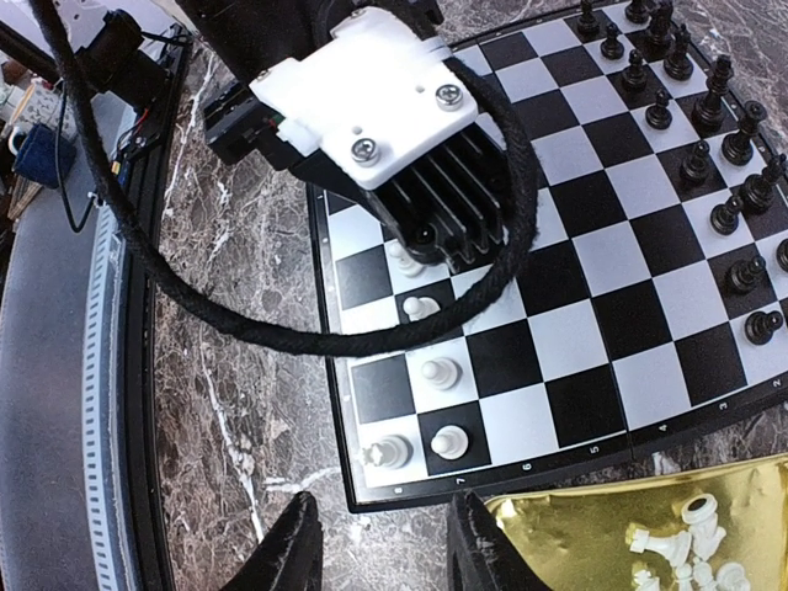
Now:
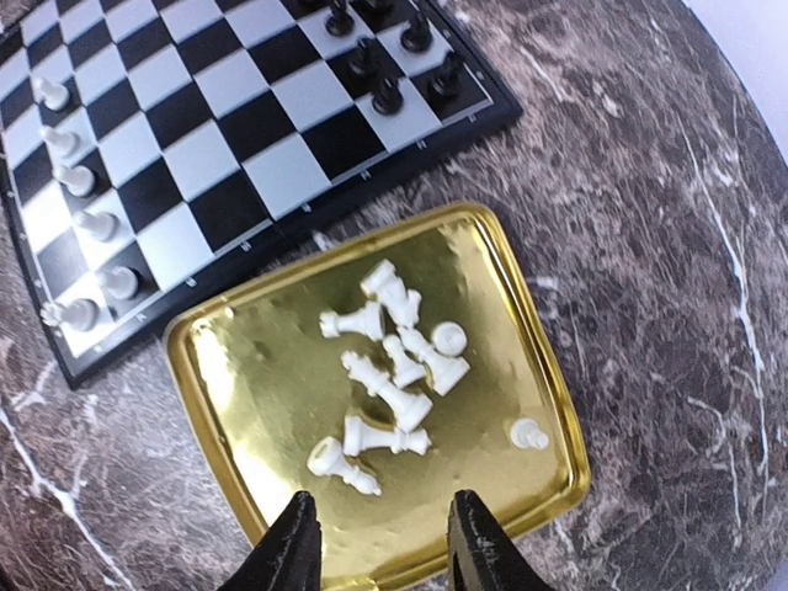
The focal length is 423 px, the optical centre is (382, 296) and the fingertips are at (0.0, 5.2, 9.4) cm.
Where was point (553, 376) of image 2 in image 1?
out of view
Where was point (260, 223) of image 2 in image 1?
[616, 431]
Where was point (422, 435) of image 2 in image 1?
out of view
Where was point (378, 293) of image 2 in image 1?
[693, 525]
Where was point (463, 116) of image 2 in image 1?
out of view
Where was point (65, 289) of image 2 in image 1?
[380, 420]
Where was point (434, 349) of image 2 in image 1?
[716, 586]
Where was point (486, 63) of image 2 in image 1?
out of view
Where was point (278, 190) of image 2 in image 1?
[641, 399]
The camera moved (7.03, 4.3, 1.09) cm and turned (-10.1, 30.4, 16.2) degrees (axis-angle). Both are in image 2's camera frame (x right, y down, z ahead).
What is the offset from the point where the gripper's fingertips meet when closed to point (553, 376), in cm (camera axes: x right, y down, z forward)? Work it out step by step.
Same point in image 1: out of view, so can't triangulate
Estimated depth: about 20.3 cm
Right of the camera: about 8.8 cm
Down from the camera: about 4.1 cm
Offset = (right, down, depth) - fingertips = (8.8, 4.1, 20.3) - (0.0, 5.2, 9.4) = (8.8, -1.1, 10.9) cm
If I closed now, would that point be between the fingertips? no
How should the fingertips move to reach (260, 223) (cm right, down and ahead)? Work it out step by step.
Same point in image 1: (616, 431)
Lens distortion: too large to triangulate
Estimated depth: about 18.8 cm
Right of the camera: about -5.7 cm
Down from the camera: about -3.4 cm
Offset = (right, down, depth) - fingertips = (-5.7, -3.4, 18.8) - (0.0, 5.2, 9.4) = (-5.7, -8.6, 9.4) cm
If I closed now, would that point be between the fingertips? no
